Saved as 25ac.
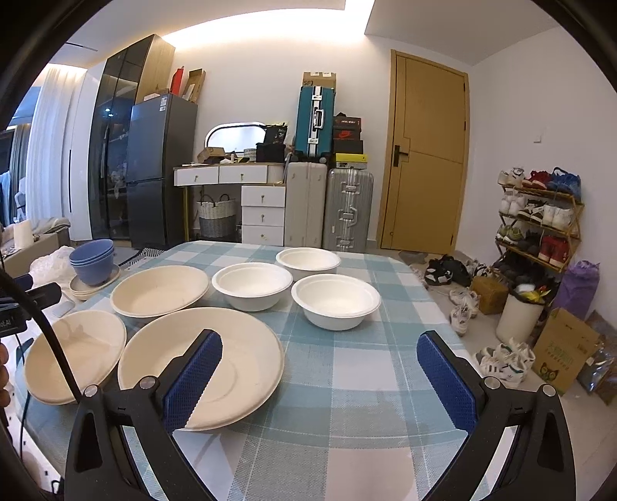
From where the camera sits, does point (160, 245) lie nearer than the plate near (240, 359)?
No.
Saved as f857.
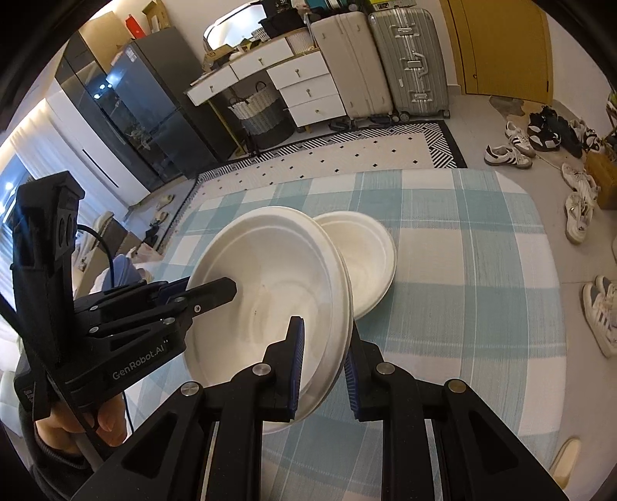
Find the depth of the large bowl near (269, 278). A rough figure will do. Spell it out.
Seven inches.
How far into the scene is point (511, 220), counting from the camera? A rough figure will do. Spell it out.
Nine inches.
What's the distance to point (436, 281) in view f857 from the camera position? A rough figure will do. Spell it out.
Nine inches.
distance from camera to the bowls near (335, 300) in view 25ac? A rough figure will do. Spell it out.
Sixteen inches.
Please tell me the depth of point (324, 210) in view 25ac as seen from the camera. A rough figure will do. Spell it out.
Sixty-nine inches.
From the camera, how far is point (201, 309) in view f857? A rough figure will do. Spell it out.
Six inches.
